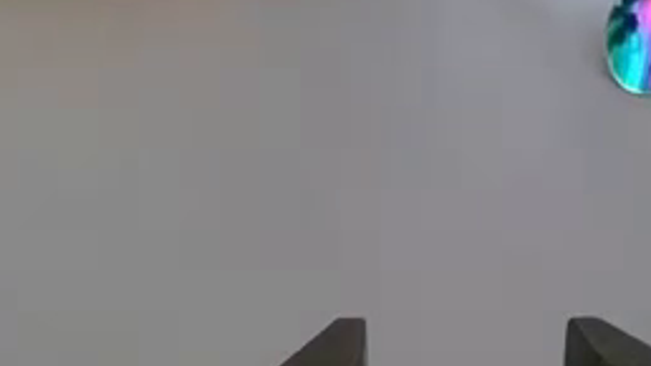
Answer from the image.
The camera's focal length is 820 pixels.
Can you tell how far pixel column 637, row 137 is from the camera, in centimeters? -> Close to 28.9 centimeters.
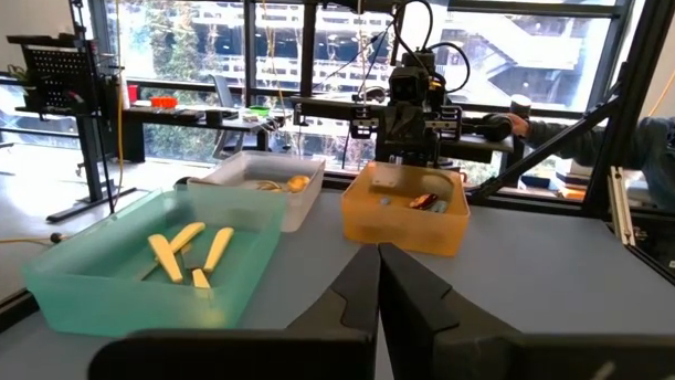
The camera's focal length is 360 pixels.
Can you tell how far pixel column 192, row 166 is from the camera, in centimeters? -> Close to 347.7 centimeters.
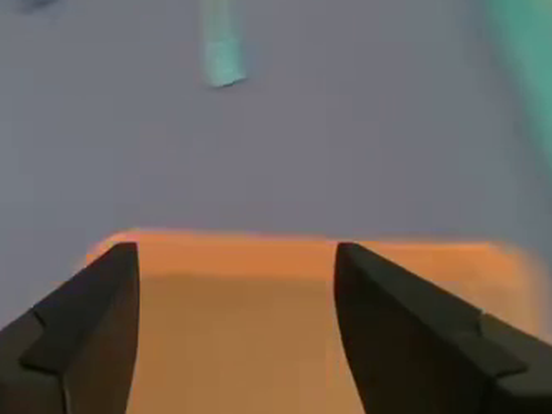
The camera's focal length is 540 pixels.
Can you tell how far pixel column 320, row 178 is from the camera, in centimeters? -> Close to 31.2 centimeters.
